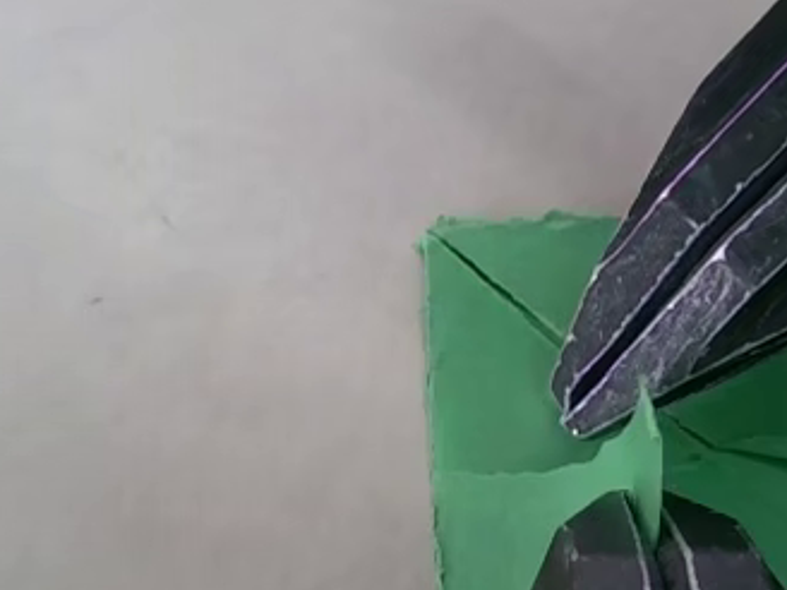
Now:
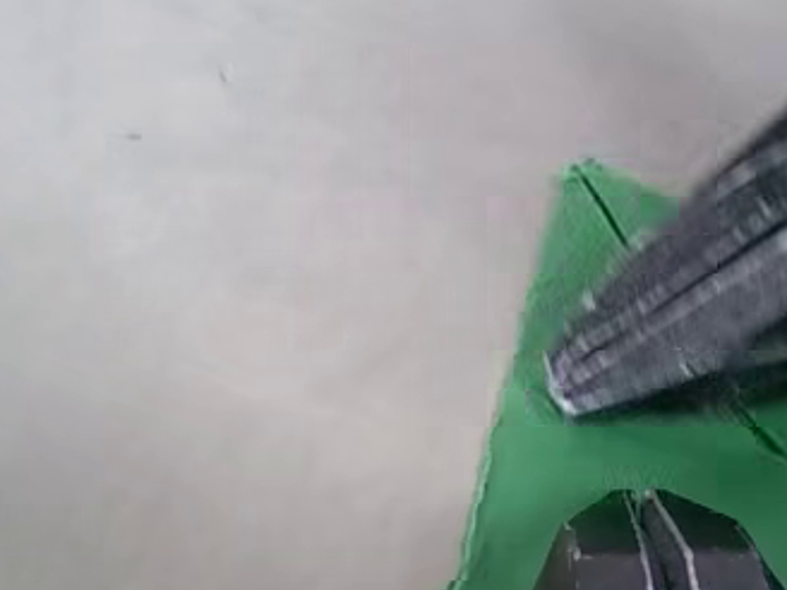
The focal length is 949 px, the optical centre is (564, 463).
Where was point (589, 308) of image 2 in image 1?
moved
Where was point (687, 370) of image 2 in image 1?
moved
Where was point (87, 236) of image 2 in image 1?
[55, 376]
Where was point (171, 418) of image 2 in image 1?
[153, 533]
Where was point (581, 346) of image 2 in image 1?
moved
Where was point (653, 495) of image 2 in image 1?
on the gripper
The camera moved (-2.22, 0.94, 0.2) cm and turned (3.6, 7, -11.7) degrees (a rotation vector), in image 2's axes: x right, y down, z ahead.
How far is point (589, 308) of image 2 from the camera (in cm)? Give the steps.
Same point in image 1: it moved, so can't triangulate
Depth by eye ≈ 10.9 cm
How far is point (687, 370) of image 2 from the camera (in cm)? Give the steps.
Same point in image 1: it moved, so can't triangulate
Depth by eye ≈ 10.2 cm
